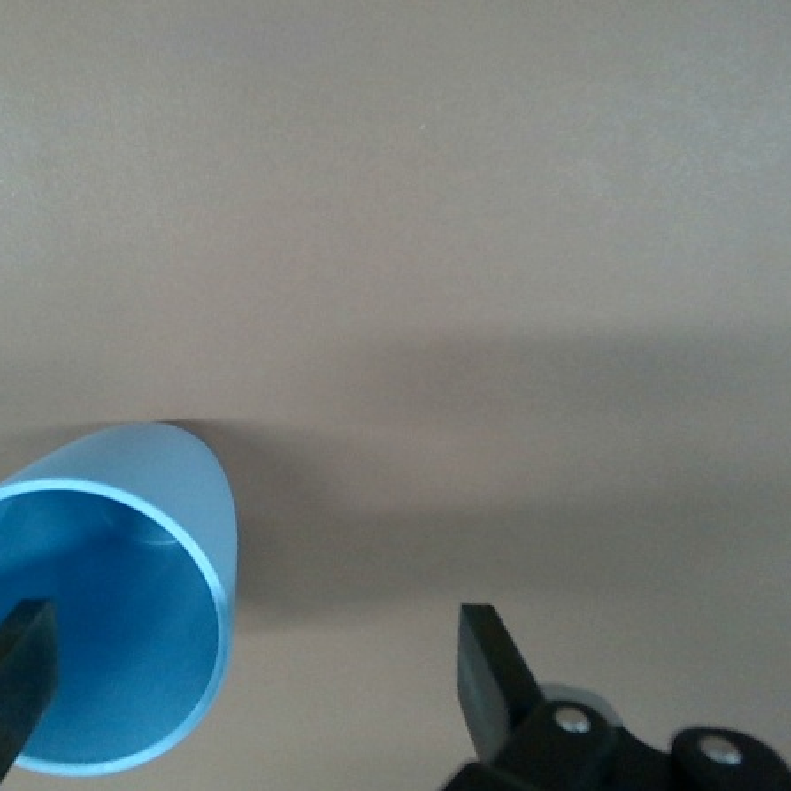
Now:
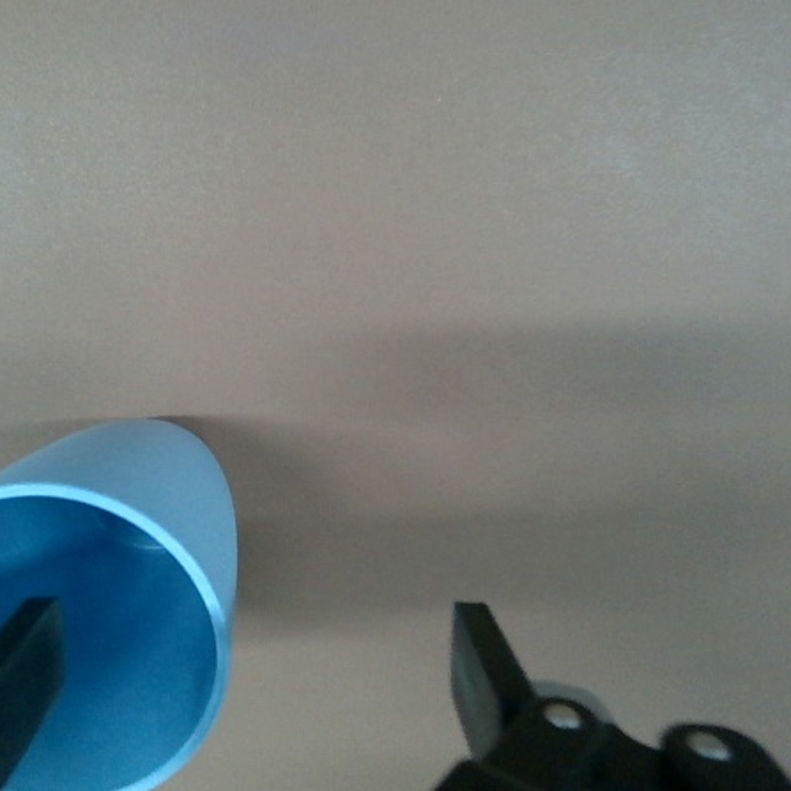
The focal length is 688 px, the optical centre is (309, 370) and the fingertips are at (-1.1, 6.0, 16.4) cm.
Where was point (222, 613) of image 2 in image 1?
[225, 598]
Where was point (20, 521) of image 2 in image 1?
[42, 514]
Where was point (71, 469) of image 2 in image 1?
[87, 466]
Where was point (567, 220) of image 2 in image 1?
[542, 236]
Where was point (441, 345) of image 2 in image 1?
[430, 353]
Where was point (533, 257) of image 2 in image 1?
[512, 270]
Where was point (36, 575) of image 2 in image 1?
[55, 567]
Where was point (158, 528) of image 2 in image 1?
[168, 519]
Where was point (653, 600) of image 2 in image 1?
[644, 593]
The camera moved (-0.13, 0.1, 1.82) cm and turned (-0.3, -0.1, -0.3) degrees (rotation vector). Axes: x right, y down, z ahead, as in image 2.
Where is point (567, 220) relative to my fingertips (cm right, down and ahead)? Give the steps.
In image 1: (542, 236)
Lens distortion: small
With the camera's turn undone = (542, 236) rotated by (0.3, 0.1, 0.3) degrees = (544, 233)
Disparity in x = 544 − 567 = -23 px
Pixels from centre = 544 − 309 = 235 px
Depth = (focal length × move right − pixels from centre × move ahead) ÷ disparity = (688 × (-0.13) − 235 × 1.82) ÷ (-23) = (-89.44 − 427.7) ÷ (-23) = -517.14 ÷ (-23) = 22.5 cm
Right of the camera = (x − centre x) × depth ÷ focal length = (567 − 309) × 22.5 ÷ 688 = 8.4 cm
Down from the camera = (y − centre y) × depth ÷ focal length = (220 − 370) × 22.5 ÷ 688 = -4.9 cm
Offset = (right, down, depth) − fingertips = (8.4, -4.9, 22.5) − (-1.1, 6.0, 16.4) = (9.5, -10.9, 6.1) cm
Would closing now pinch that exact spot? no
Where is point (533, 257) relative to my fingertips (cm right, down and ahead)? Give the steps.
In image 1: (512, 270)
Lens distortion: small
With the camera's turn undone = (512, 270) rotated by (0.3, 0.1, 0.3) degrees = (514, 267)
Disparity in x = 514 − 533 = -19 px
Pixels from centre = 514 − 309 = 205 px
Depth = (focal length × move right − pixels from centre × move ahead) ÷ disparity = (688 × (-0.13) − 205 × 1.82) ÷ (-19) = (-89.44 − 373.1) ÷ (-19) = -462.54 ÷ (-19) = 24.3 cm
Right of the camera = (x − centre x) × depth ÷ focal length = (533 − 309) × 24.3 ÷ 688 = 7.9 cm
Down from the camera = (y − centre y) × depth ÷ focal length = (257 − 370) × 24.3 ÷ 688 = -4.0 cm
Offset = (right, down, depth) − fingertips = (7.9, -4.0, 24.3) − (-1.1, 6.0, 16.4) = (9.0, -10.0, 7.9) cm
Would closing now pinch that exact spot? no
